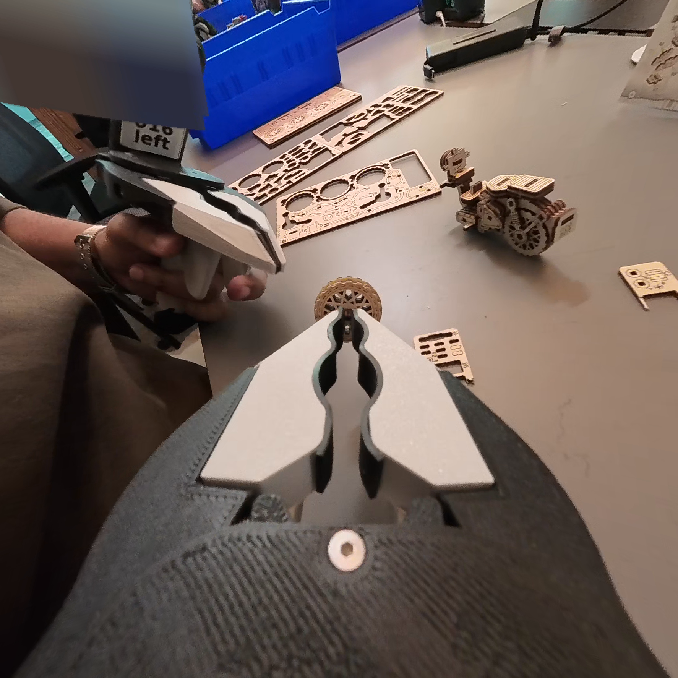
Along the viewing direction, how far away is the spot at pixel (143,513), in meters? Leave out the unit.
0.060
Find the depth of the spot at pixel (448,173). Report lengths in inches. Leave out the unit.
9.1
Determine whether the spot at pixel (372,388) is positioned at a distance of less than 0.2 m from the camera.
Yes.
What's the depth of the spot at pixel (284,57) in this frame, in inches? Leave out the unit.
19.2
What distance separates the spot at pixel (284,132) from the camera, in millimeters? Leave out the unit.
471
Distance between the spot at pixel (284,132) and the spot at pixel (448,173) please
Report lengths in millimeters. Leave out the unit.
347
